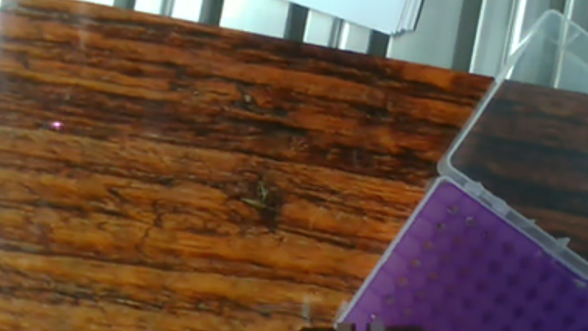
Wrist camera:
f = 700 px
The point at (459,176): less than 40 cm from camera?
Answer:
yep
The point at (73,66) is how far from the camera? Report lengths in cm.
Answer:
33.6 cm
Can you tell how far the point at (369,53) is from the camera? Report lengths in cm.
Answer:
32.5 cm
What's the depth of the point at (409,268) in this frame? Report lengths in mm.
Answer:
278 mm
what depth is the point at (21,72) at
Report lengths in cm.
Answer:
33.9 cm
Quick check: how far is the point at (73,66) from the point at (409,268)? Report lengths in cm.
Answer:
18.0 cm
